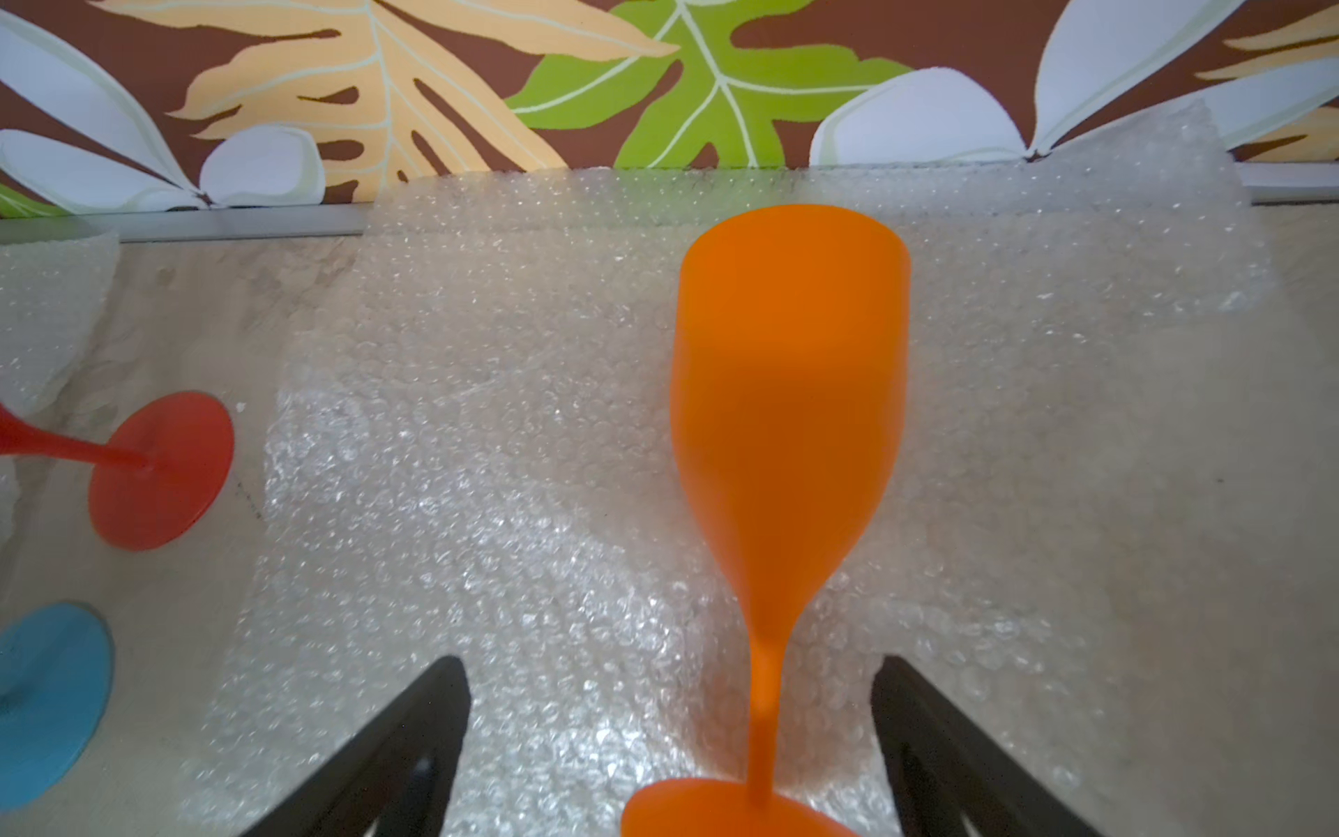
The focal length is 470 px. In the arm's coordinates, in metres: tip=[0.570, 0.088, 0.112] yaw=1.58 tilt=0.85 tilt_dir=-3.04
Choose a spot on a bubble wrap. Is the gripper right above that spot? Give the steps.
Bubble wrap: at (476, 513)
Going straight down, the gripper lands at: (694, 653)
Gap right in the image ≈ -0.096 m
Gap up in the image ≈ 0.052 m
Image right, in the arm's axes = (cos(yaw), sin(yaw)) = (cos(1.58), sin(1.58)) = (-0.009, 1.000)
Image up, in the arm's axes = (-sin(yaw), cos(yaw)) = (-1.000, -0.009)
Move = gap right · image right + gap up · image up = -0.096 · (-0.009, 1.000) + 0.052 · (-1.000, -0.009) = (-0.051, -0.096) m
New position = tip + move = (0.570, 0.088) + (-0.051, -0.096) = (0.519, -0.008) m
Distance to move = √((-0.051)² + (-0.096)²) = 0.109 m
Lined up (within 0.02 m)? 0.109 ≥ 0.02, so no
